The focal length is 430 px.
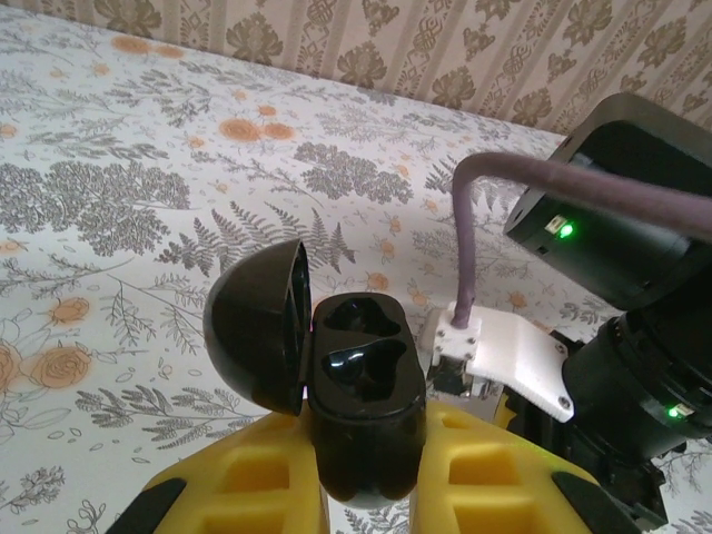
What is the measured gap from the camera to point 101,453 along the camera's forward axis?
0.751 feet

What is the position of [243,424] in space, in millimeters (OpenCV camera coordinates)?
(-70, 95, 260)

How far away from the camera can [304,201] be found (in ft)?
1.335

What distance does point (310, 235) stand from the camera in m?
0.381

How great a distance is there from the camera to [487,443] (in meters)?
0.070

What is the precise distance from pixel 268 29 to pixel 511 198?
0.362 meters

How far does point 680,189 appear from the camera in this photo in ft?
0.485

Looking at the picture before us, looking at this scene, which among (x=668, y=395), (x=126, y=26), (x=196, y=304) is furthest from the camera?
(x=126, y=26)

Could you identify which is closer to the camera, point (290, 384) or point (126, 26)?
point (290, 384)

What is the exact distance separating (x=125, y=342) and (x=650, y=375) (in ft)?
0.933

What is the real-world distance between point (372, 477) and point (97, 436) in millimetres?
226

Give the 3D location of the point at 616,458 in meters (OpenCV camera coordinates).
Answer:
(0.120, 0.089, 0.200)

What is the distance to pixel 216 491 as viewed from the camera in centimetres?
6.2

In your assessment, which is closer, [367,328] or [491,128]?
[367,328]

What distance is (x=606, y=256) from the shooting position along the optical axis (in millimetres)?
164

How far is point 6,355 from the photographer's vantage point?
0.805 feet

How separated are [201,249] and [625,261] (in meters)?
0.282
